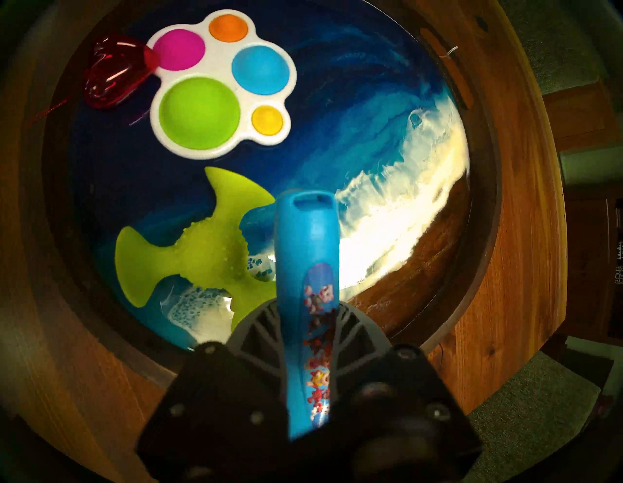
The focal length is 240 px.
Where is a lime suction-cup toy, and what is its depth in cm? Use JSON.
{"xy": [208, 255], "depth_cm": 14.3}
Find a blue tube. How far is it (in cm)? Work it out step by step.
Position in the image: (299, 269)
Edge pixels: (279, 314), (336, 314)
Size in pixels = 336 - 279 = 57 px
Physical size: about 2.6 cm
Distance = focal length * physical size / size in pixels = 240 * 2.6 / 57 = 10.9 cm
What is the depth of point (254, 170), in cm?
18.9
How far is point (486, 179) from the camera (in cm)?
25.0
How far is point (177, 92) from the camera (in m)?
0.156
